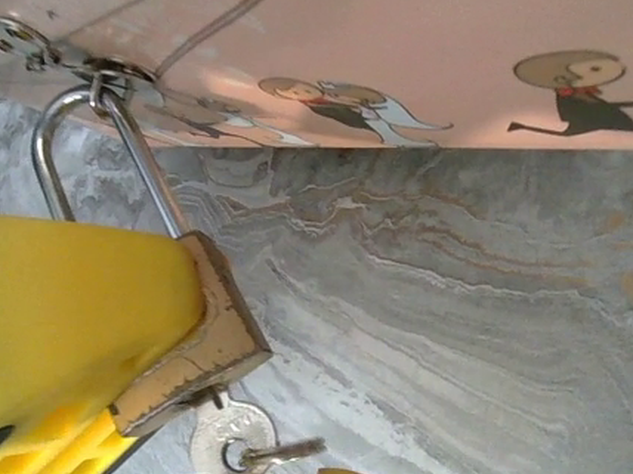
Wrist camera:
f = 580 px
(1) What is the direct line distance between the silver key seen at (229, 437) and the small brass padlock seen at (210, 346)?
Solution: About 2.0 centimeters.
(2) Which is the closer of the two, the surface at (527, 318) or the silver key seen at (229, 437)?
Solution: The silver key seen at (229, 437).
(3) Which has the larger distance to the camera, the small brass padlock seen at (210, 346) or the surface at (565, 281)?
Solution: The surface at (565, 281).
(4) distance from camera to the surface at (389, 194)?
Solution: About 15.9 centimeters.
